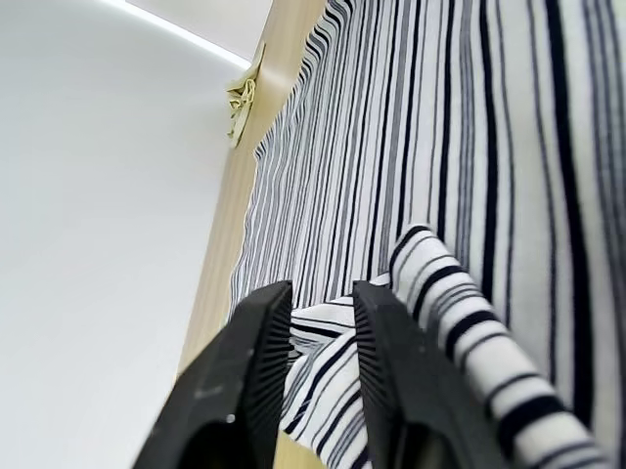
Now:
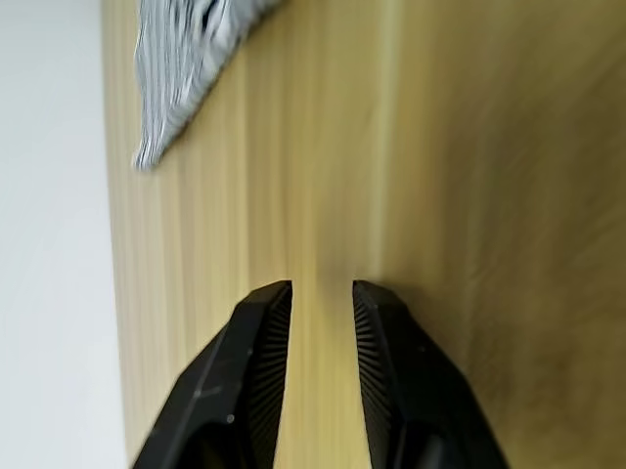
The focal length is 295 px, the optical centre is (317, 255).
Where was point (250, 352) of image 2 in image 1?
on the gripper
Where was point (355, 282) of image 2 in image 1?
on the gripper
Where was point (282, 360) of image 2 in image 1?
on the gripper
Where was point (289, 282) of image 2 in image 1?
on the gripper
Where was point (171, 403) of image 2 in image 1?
on the gripper
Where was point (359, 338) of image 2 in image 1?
on the gripper
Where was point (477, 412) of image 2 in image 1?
on the gripper
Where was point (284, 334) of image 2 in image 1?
on the gripper
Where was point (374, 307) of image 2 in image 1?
on the gripper
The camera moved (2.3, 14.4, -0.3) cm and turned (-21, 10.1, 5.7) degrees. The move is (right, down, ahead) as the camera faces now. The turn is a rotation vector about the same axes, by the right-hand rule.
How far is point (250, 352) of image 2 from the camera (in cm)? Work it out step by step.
In image 1: it moves with the camera, so can't triangulate
Depth ≈ 6.1 cm
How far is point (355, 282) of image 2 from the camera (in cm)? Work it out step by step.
In image 1: it moves with the camera, so can't triangulate
Depth ≈ 9.8 cm
